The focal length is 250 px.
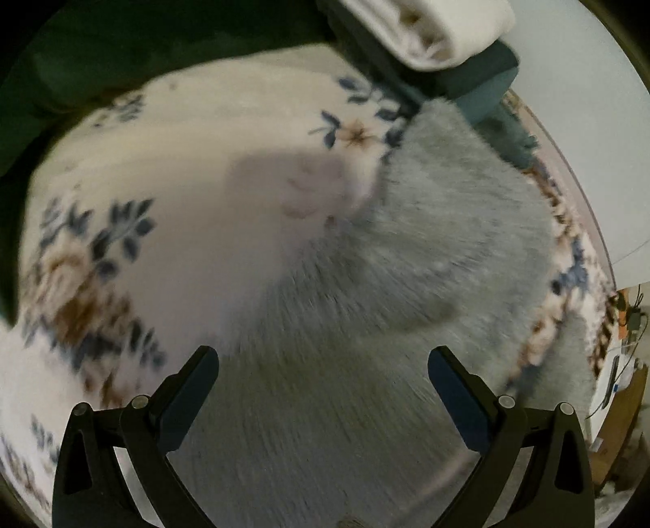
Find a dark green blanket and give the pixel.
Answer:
(102, 45)

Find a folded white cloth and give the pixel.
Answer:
[439,28]

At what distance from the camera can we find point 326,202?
0.178 metres
